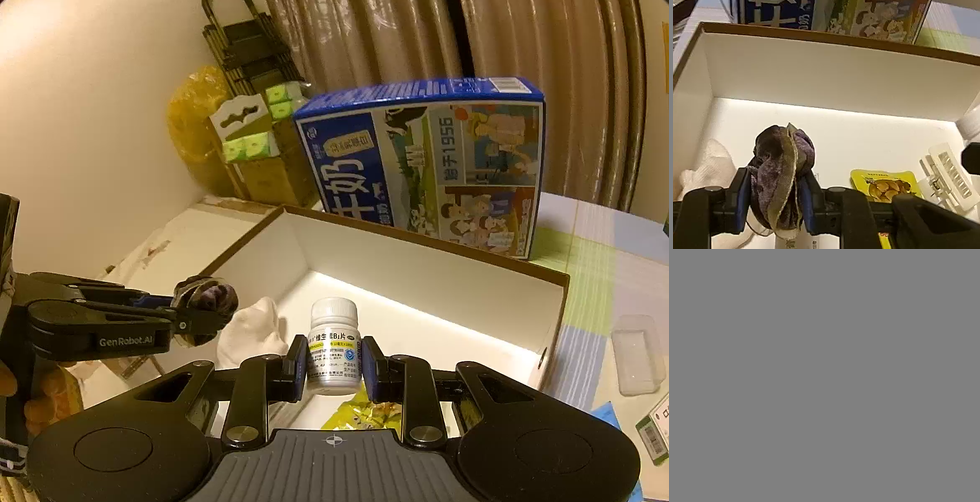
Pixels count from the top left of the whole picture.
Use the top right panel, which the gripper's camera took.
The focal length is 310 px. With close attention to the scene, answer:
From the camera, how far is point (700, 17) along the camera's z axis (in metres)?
0.471

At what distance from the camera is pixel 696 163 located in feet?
1.032

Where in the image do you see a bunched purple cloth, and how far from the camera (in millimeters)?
(782,169), 128 millimeters

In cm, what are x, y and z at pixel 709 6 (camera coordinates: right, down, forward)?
(-20.3, -20.9, 49.0)

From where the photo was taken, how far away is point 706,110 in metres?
0.349

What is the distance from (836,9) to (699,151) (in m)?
0.236

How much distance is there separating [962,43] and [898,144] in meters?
0.297

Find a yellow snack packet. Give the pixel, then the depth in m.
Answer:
[886,184], 0.321 m

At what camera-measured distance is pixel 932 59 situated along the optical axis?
32.0 cm

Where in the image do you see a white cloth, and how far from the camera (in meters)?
[711, 165], 0.258 meters

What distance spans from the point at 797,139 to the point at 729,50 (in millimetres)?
215

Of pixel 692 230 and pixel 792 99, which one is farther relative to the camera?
pixel 792 99

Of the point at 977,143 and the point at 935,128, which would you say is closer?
the point at 977,143

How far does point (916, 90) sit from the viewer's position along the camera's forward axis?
1.177 ft

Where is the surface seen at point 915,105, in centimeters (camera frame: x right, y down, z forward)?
(11.2, -2.3, 38.0)

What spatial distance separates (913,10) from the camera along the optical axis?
1.344 ft

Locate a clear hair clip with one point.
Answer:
(950, 180)

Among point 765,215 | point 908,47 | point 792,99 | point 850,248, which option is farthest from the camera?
point 792,99

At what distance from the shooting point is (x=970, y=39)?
0.555 m

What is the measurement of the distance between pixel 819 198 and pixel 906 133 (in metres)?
0.301

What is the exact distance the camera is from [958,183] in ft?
1.062
